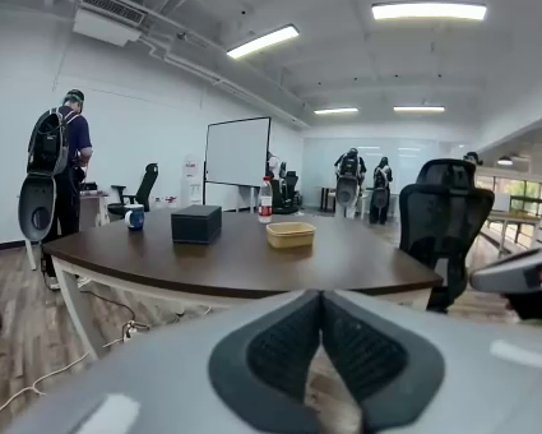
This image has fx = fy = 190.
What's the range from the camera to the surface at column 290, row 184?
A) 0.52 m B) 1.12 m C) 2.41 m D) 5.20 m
D
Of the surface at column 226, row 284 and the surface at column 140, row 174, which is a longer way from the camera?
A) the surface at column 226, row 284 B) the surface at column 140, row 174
B
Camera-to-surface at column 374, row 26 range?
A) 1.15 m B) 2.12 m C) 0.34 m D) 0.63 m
B
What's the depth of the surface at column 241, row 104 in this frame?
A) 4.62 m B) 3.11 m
A
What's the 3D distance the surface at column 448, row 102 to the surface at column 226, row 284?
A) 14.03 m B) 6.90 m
B
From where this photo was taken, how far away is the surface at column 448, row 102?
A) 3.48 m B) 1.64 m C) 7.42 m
A
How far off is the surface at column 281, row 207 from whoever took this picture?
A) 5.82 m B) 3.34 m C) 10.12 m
B
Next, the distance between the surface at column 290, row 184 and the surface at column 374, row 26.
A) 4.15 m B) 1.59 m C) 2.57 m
A
